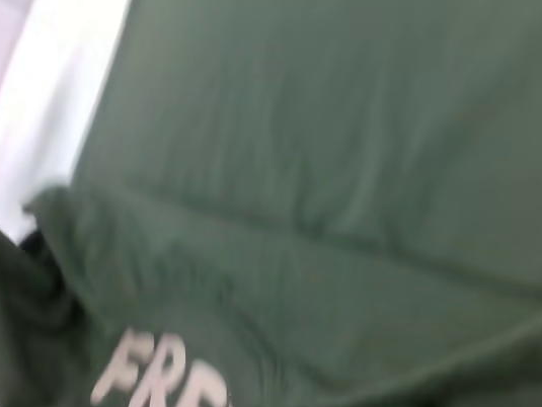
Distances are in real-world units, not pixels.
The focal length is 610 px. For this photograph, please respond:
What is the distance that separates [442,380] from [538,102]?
0.115 metres

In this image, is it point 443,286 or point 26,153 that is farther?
point 26,153

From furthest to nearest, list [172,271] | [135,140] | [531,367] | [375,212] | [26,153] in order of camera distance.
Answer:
[26,153] > [135,140] > [172,271] > [375,212] > [531,367]

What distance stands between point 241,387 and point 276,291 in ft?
0.170

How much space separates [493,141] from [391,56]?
8.1 cm

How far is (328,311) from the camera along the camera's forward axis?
0.290m

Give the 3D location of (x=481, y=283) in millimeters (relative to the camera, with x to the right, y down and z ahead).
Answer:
(82, 31, 241)

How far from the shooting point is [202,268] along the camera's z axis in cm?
37.0

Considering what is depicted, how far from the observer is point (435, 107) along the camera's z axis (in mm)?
283

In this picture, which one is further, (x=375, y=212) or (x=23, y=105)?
(x=23, y=105)

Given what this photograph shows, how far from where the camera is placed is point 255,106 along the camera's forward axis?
386 mm

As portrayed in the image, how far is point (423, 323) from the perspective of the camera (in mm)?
252

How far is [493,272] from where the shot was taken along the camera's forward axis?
239 millimetres

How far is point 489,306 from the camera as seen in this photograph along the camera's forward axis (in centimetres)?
23.5

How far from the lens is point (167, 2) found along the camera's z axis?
0.518 m

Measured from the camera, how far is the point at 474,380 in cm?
22.9

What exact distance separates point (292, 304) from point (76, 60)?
45.5 centimetres

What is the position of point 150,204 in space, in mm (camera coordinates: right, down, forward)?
(-86, 0, 437)

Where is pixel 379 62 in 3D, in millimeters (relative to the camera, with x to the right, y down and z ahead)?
(55, -72, 318)

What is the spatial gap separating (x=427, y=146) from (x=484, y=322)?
85 mm

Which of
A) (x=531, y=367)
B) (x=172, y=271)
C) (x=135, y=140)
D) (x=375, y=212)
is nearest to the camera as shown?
(x=531, y=367)

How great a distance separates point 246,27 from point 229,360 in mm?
224
